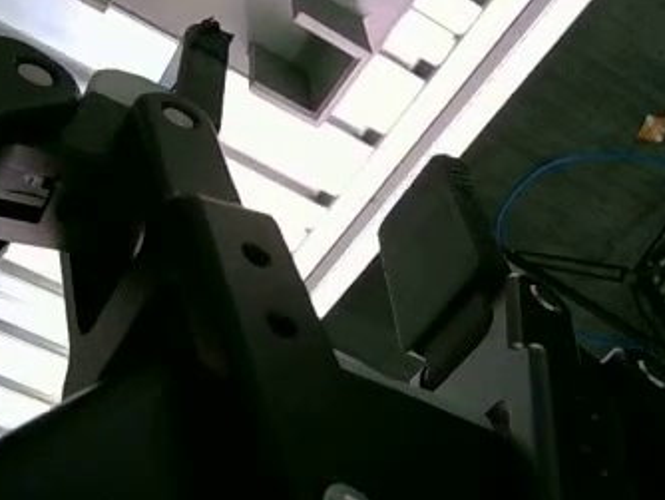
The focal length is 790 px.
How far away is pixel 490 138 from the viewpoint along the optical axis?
1.270 metres

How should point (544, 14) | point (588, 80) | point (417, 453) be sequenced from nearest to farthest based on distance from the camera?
point (417, 453) < point (544, 14) < point (588, 80)

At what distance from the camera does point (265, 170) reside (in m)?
0.373

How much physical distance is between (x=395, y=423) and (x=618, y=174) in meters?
1.328

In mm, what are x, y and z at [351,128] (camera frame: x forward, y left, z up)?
(362, -8, 56)

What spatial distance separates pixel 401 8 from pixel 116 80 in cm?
22.0

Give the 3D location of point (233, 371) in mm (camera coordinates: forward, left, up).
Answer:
(76, 9, -11)

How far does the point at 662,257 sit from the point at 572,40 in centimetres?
39.3

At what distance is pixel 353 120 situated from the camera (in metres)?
0.360

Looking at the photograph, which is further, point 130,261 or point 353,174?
point 353,174

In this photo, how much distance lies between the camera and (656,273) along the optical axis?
4.397 feet

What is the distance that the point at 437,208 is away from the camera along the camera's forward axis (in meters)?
0.153

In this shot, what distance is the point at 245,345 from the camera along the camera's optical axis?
7.8cm

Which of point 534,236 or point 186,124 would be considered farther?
point 534,236

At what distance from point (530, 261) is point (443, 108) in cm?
108.5

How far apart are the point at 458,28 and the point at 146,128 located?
25.3 centimetres

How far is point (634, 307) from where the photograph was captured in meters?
1.478

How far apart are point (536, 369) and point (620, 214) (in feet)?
4.436

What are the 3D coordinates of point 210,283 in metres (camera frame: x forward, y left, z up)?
(0.084, 0.013, -0.004)

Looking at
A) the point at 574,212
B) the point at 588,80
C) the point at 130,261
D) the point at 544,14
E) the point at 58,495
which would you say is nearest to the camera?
the point at 58,495

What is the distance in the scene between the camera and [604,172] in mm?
1320

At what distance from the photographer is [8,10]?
31.4 cm

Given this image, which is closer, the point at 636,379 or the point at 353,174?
the point at 636,379
